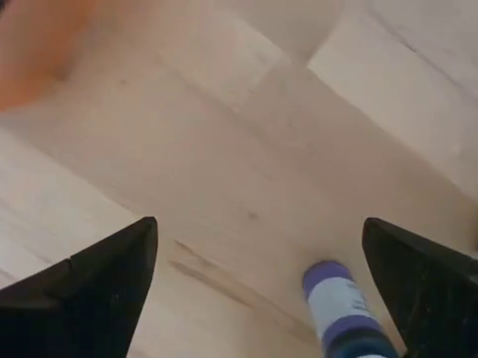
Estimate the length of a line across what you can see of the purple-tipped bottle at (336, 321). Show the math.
Real size ≈ 3.1 cm
Endpoints: (317, 333), (366, 305)
Apparent size = √((366 - 317)² + (333 - 305)²) = 56 px
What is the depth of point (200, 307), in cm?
23.5
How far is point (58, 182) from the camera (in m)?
0.215
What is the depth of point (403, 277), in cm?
8.5
